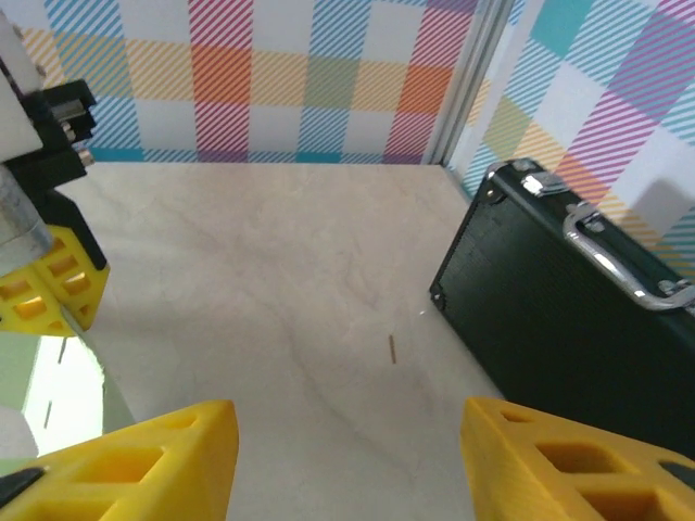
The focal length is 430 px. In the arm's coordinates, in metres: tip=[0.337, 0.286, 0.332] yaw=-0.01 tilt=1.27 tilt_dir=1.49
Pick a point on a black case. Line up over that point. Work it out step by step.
Black case: at (568, 347)
Where the gripper would land: below the picture
Error right in the picture ≈ 0.239 m
Error up in the picture ≈ 0.172 m
Picture right, in the arm's axes = (cos(yaw), sin(yaw)) = (cos(-0.01), sin(-0.01)) = (1.000, -0.010)
Picture up, in the arm's axes = (-sin(yaw), cos(yaw)) = (0.010, 1.000)
Move = error right × picture right + error up × picture up = 0.239 × (1.000, -0.010) + 0.172 × (0.010, 1.000) = (0.241, 0.170) m
New position = tip + move = (0.337, 0.286) + (0.241, 0.170) = (0.578, 0.456) m
Length of the move = √(0.241² + 0.170²) = 0.295 m
Already lined up (within 0.02 m)? 0.295 ≥ 0.02, so no
